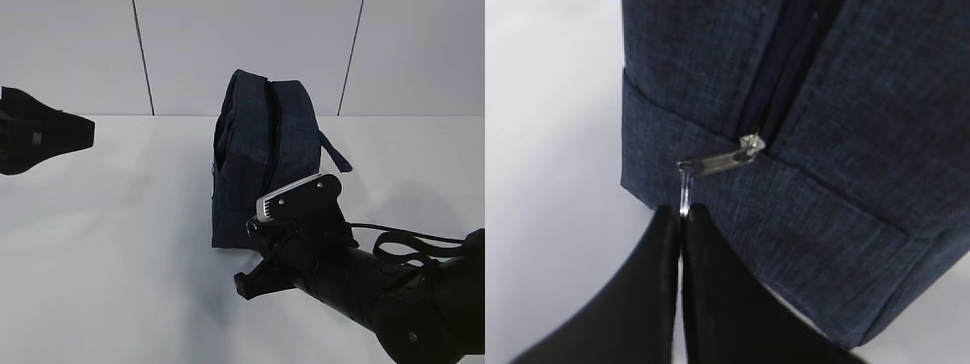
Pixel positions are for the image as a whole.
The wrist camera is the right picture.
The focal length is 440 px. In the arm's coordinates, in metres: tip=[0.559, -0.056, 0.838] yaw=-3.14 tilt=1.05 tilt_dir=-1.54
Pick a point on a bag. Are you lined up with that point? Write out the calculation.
Bag: pixel (824, 104)
Where the gripper would land if lowered straight down: (685, 316)
Offset right in the image ≈ 0.035 m
Offset up in the image ≈ 0.015 m
Image right, in the arm's axes = (cos(yaw), sin(yaw)) = (cos(-3.14), sin(-3.14)) = (-1.000, -0.002)
Image up, in the arm's axes = (-sin(yaw), cos(yaw)) = (0.002, -1.000)
Move = offset right * image right + offset up * image up = 0.035 * (-1.000, -0.002) + 0.015 * (0.002, -1.000) = (-0.035, -0.015) m
New position = tip + move = (0.559, -0.056) + (-0.035, -0.015) = (0.524, -0.071) m
Length of the move = sqrt((-0.035)^2 + (-0.015)^2) = 0.038 m
Lined up (within 0.02 m)? 0.038 >= 0.02, so no
